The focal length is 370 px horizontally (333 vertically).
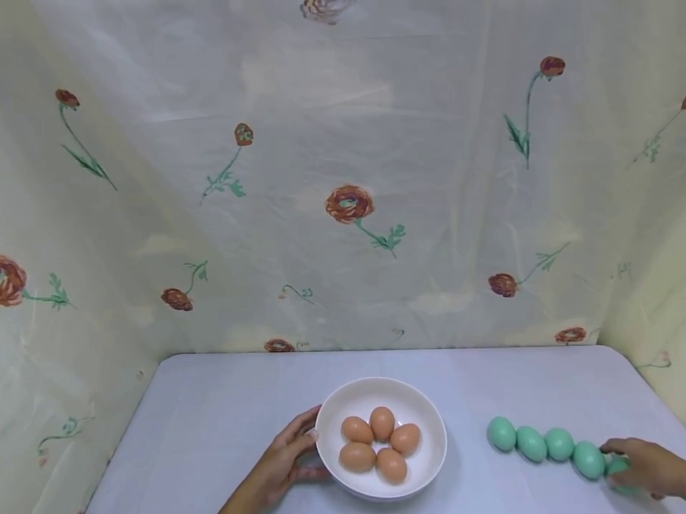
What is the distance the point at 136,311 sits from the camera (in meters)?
0.678

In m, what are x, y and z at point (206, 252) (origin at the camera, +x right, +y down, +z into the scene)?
(-0.235, -0.008, 0.624)

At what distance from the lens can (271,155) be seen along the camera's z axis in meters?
0.502

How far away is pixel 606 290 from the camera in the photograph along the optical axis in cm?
69.4

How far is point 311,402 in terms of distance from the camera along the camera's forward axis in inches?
26.57

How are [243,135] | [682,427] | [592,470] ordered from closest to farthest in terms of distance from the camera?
[243,135] < [592,470] < [682,427]

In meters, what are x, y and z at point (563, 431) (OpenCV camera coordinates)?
(0.373, 0.328, 0.622)

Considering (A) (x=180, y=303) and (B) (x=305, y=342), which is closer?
(A) (x=180, y=303)

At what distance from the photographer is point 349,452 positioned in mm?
589

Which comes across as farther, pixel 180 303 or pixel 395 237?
pixel 180 303

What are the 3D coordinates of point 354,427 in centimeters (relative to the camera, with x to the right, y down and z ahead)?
(2.0, 31.8, 61.0)

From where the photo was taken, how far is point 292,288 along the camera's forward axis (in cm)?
67.9

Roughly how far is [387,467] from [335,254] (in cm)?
37.8

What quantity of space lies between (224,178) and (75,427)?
1.389 feet

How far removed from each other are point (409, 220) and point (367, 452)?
1.382 feet

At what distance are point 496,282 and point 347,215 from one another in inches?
12.61

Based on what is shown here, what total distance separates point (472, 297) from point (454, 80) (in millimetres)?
425

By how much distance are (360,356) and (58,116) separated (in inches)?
27.17

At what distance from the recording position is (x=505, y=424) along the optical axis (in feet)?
2.078

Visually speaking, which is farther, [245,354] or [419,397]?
[245,354]

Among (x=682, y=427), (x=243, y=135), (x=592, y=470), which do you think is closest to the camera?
(x=243, y=135)

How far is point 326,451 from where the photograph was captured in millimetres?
585

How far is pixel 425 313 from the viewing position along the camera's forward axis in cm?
73.1
